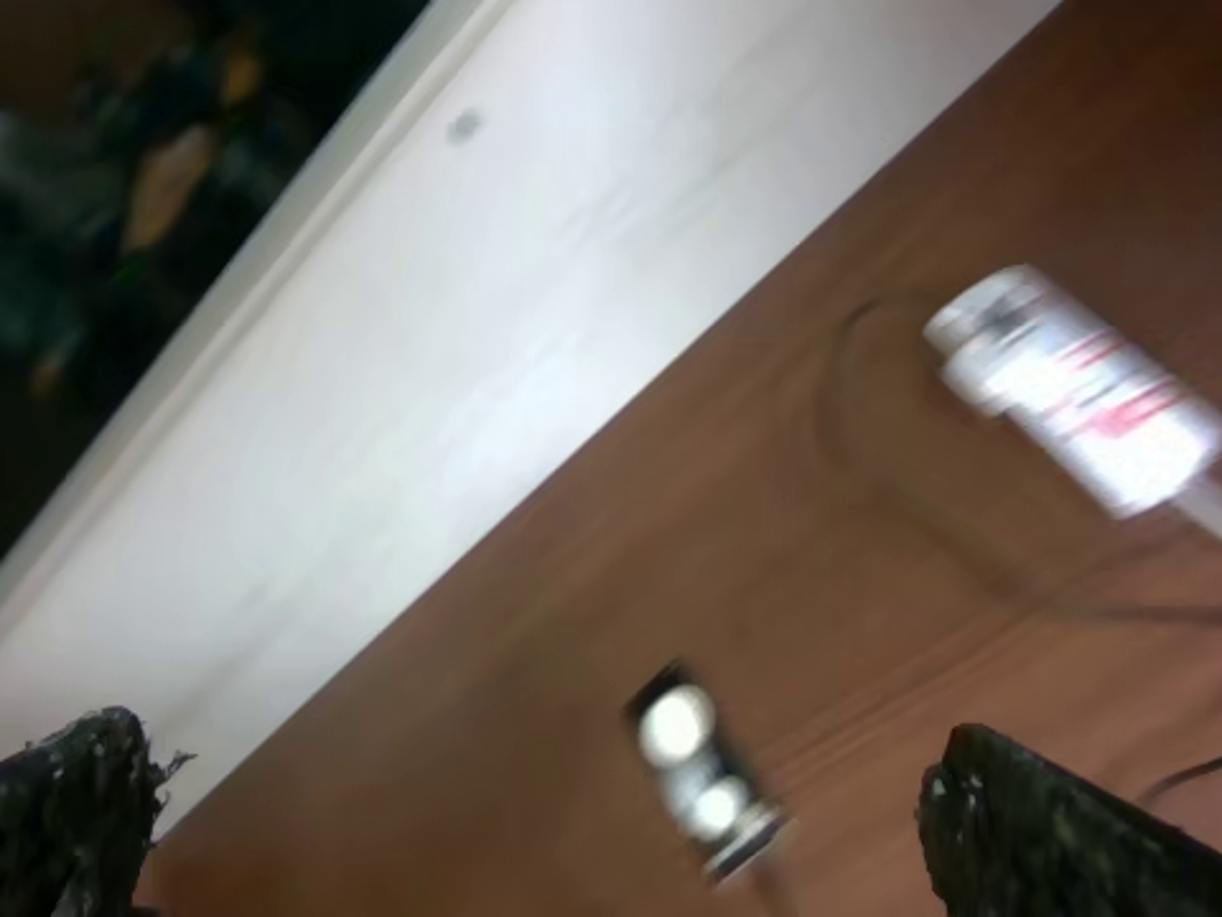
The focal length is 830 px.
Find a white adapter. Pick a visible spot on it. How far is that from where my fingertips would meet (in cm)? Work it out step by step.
Where the fingertips would meet: at (546, 759), depth ~ 9.5 cm
White adapter: at (1045, 368), depth ~ 56.2 cm
Forward = object depth - fingertip depth = 56.2 - 9.5 = 46.7 cm
Right of the fingertips ~ 34.1 cm
Down from the fingertips ~ -9.5 cm
Distance = sqrt(forward**2 + right**2 + down**2) = sqrt(46.7**2 + 34.1**2 + (-9.5)**2) = 58.6 cm
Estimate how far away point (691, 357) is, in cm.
84.1
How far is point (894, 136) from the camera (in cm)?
75.4
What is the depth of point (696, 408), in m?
0.808
